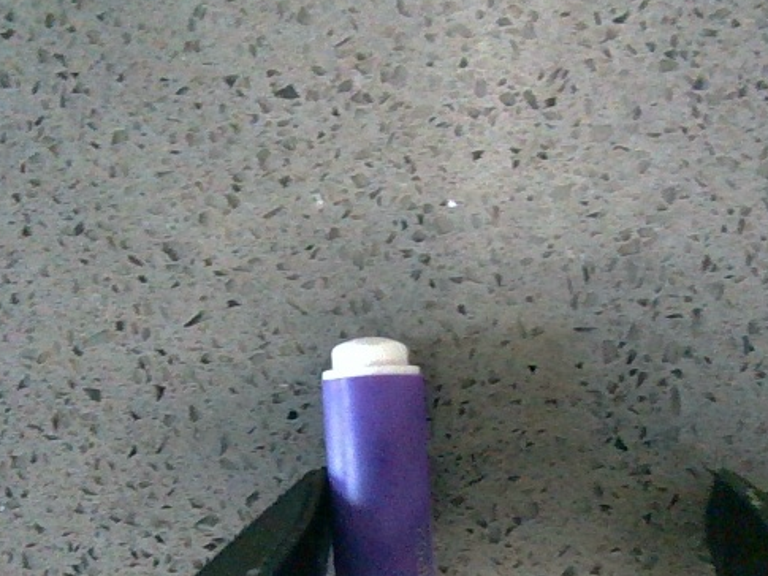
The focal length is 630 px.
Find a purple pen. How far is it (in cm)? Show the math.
Pixel: (372, 390)
Edge pixels: (333, 540), (429, 534)
Apparent span = sqrt((429 - 333)^2 + (540 - 534)^2) = 96 px
Real span: about 1.4 cm
Depth = focal length * real span / apparent span = 630 * 1.4 / 96 = 9.2 cm
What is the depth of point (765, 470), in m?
0.102
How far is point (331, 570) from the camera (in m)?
0.101
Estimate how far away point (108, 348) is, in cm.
10.7
